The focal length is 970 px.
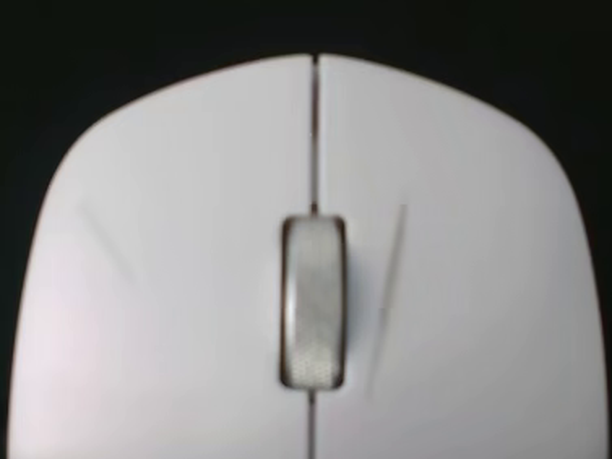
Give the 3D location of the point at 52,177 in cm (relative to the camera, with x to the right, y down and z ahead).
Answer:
(-4.9, -1.0, 18.7)

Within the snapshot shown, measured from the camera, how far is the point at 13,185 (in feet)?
0.616

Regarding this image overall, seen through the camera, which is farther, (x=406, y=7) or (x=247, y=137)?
(x=406, y=7)

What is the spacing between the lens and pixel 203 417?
3.51 inches

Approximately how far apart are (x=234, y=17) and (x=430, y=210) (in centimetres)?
9.7

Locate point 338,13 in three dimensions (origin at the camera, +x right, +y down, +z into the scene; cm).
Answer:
(0.6, -4.0, 17.9)

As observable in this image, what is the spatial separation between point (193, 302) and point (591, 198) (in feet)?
0.371

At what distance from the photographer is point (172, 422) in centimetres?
8.9

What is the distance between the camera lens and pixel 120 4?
0.180 meters

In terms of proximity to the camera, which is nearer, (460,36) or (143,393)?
(143,393)

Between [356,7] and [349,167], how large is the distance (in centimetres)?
9.1

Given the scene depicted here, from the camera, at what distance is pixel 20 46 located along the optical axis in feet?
0.599

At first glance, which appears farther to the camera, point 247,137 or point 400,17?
point 400,17

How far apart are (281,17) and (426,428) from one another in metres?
0.108

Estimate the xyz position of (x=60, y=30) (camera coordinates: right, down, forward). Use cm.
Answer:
(-4.6, -3.8, 18.2)

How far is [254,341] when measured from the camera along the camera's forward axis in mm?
91

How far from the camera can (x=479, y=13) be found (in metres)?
0.179

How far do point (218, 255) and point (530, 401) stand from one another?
0.104ft

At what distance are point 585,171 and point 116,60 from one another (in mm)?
90

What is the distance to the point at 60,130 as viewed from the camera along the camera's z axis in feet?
0.609

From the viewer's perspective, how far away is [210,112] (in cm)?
9.8
